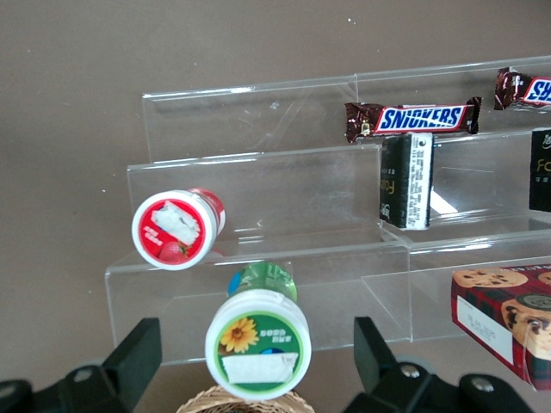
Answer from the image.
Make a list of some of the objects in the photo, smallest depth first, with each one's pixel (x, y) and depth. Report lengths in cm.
1. red cookie box: [507, 311]; 19.2 cm
2. black box: [405, 182]; 25.6 cm
3. Snickers candy bar: [516, 89]; 34.9 cm
4. Snickers candy bar: [364, 120]; 35.2 cm
5. clear acrylic display shelf: [295, 195]; 38.9 cm

